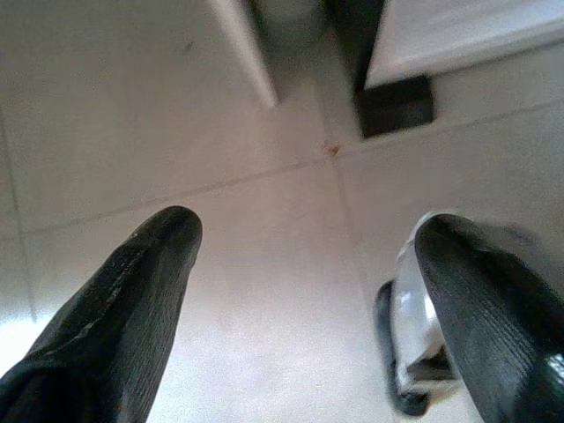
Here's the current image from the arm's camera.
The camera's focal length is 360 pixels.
The photo places the spot at (18, 275) at a depth of 0.62 m.
The depth of the spot at (173, 192) is 0.59 m.
The direct distance between the spot at (274, 291) and the spot at (173, 192) works out to 0.23 m.
The z-distance from the camera to the spot at (348, 226) is 0.56 m.
The spot at (274, 291) is at a depth of 0.57 m.
Measured from the camera, the spot at (135, 278) is 0.07 m away.
Between the spot at (451, 322) and the spot at (390, 152), the one that comes first in depth is the spot at (451, 322).
Measured point to point, the spot at (390, 152) and the spot at (135, 278) are 0.53 m apart.
